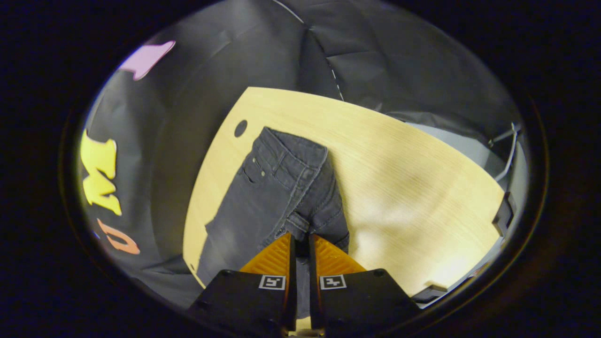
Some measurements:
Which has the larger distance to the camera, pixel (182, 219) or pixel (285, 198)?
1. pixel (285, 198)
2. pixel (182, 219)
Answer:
2
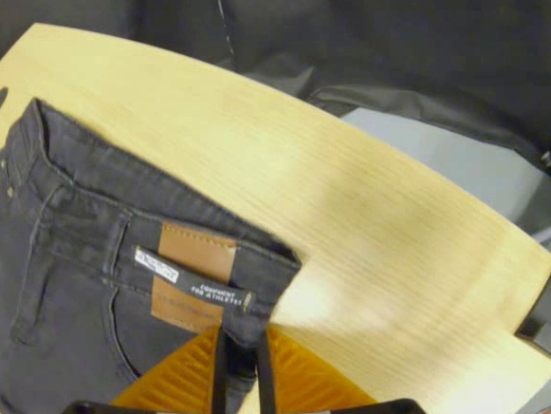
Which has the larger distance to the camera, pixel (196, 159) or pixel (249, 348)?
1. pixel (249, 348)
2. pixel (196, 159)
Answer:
2
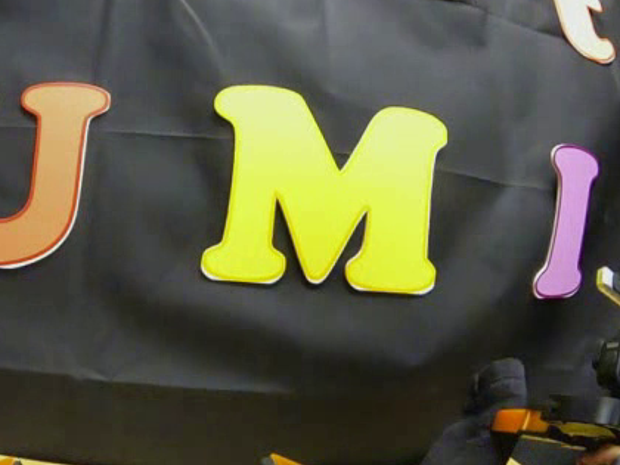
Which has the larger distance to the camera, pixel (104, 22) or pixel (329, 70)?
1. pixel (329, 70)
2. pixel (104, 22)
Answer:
1
